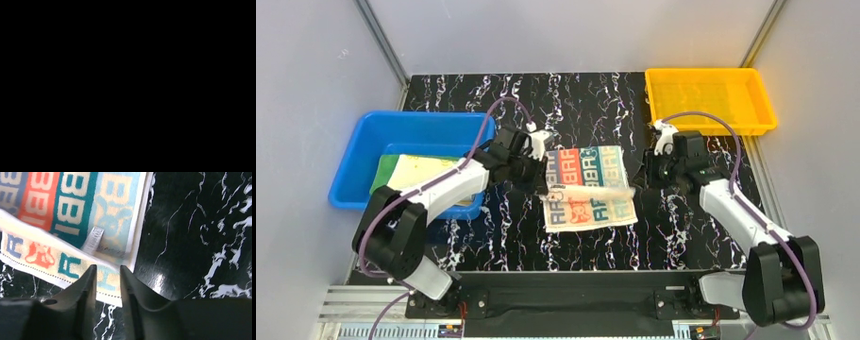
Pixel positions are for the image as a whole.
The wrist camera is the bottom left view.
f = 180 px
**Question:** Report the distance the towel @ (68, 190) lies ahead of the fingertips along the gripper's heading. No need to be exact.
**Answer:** 14 cm

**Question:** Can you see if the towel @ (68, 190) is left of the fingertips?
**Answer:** yes

